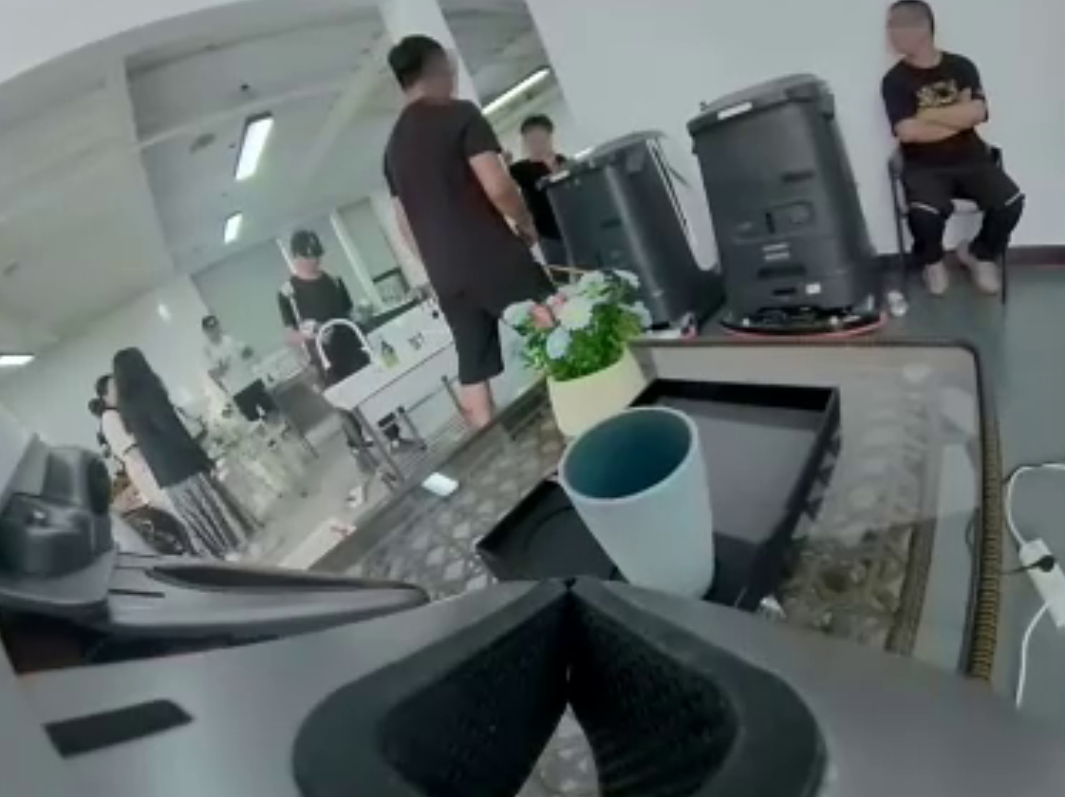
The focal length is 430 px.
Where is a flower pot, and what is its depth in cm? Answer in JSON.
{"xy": [585, 399], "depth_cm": 51.3}
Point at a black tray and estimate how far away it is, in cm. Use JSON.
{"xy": [764, 436], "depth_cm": 40.0}
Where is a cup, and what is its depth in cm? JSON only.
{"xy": [662, 547], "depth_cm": 22.1}
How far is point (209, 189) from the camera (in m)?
3.136
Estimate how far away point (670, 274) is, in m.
2.125
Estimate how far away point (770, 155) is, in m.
1.438
